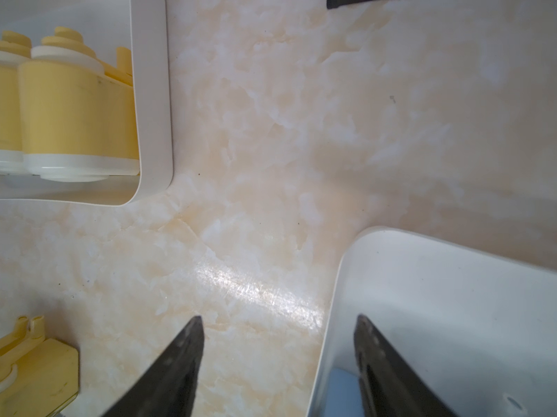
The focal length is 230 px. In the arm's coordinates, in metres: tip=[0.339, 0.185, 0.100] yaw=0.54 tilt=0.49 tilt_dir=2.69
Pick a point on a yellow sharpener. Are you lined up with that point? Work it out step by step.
Yellow sharpener: at (15, 378)
Where the gripper would land: (312, 264)
Gap right in the image ≈ -0.271 m
Gap up in the image ≈ -0.115 m
Image right, in the arm's axes = (cos(yaw), sin(yaw)) = (cos(0.54), sin(0.54)) = (0.858, 0.514)
Image up, in the arm's axes = (-sin(yaw), cos(yaw)) = (-0.514, 0.858)
Move = gap right × image right + gap up × image up = -0.271 × (0.858, 0.514) + (-0.115) × (-0.514, 0.858) = (-0.173, -0.238) m
Goal = tip + move = (0.339, 0.185) + (-0.173, -0.238) = (0.166, -0.053) m
Length of the move = √((-0.173)² + (-0.238)²) = 0.294 m
Lined up (within 0.02 m)? 0.294 ≥ 0.02, so no
